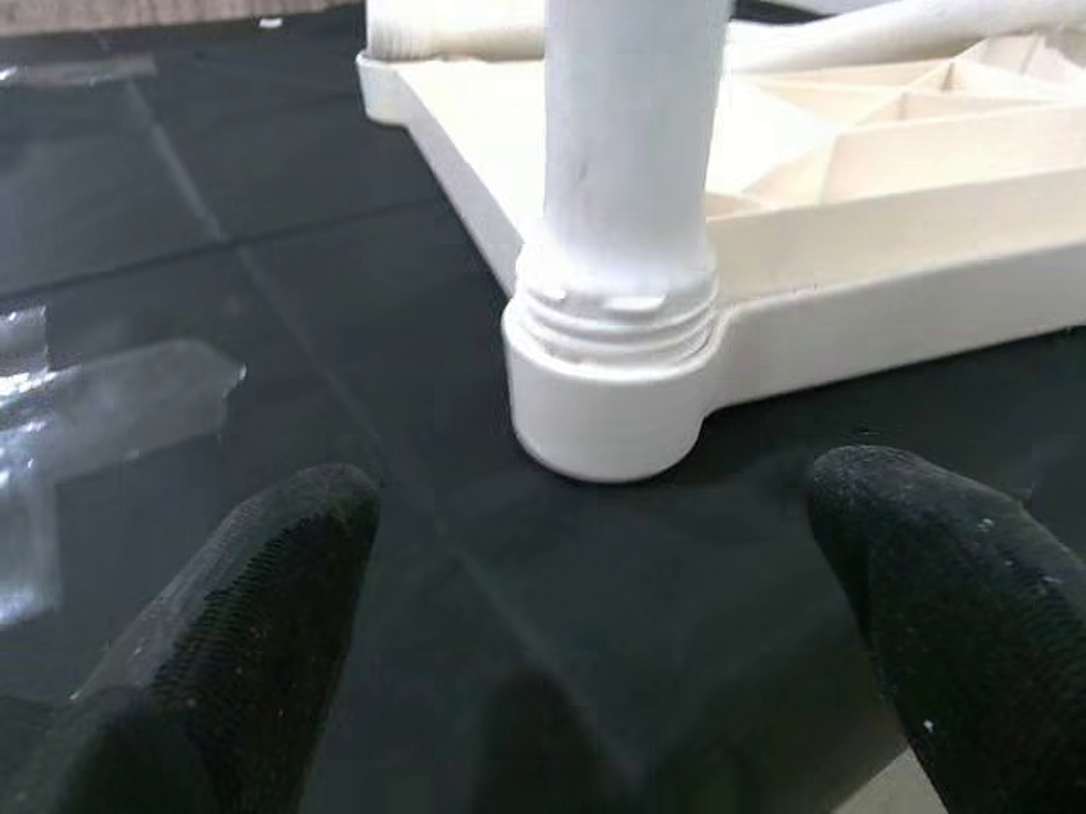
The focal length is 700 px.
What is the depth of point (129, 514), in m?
0.179
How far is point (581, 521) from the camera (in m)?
0.180
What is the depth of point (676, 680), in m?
0.147
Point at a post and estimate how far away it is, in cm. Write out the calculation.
Pixel: (613, 323)
Endpoints: (529, 236), (705, 242)
Size in pixels = sqrt((705 - 529)^2 + (242 - 236)^2) = 176 px
True size: about 4.2 cm
Distance from the camera = focal length * true size / size in pixels = 700 * 4.2 / 176 = 16.7 cm
